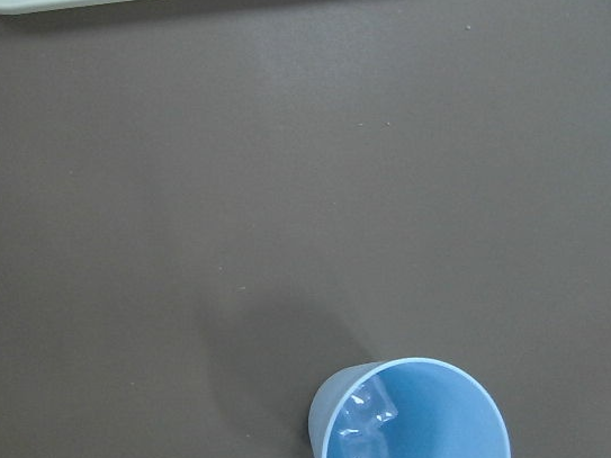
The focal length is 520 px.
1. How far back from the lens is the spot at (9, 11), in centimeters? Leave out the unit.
27.8
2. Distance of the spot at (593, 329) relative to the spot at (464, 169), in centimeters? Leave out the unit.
12.4
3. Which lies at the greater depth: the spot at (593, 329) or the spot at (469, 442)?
spot at (593, 329)
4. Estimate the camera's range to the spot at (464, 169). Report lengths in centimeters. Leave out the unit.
31.6
